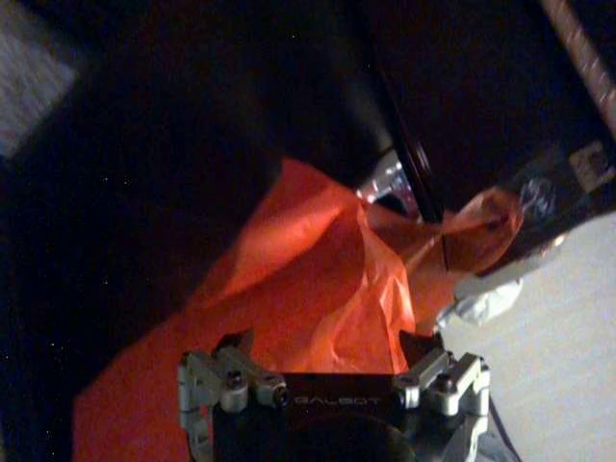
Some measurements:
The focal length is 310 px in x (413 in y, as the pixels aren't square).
<question>dist point (519, 54) to point (29, 218), in centimetres? Just the number.</question>
<answer>70.2</answer>
<question>Estimate the distance between the camera and point (552, 118). Use centimetres. Just the number.</question>
<answer>27.8</answer>
<question>How far is point (146, 57) from where the picture was taken, in centimetres? Just the number.</question>
<answer>44.8</answer>
<question>From where this photo was taken, how far away is point (469, 31), in centimetres? Just the number.</question>
<answer>31.1</answer>
<question>Looking at this photo, what's the depth of point (29, 218), in centimetres? Just the number.</question>
<answer>51.3</answer>
<question>i need the depth for point (450, 411)
Use centimetres. Just the number.</question>
<answer>12.5</answer>
<question>Give the depth of point (533, 224) relative to the camera. Use centimetres. Just the number.</question>
<answer>27.4</answer>
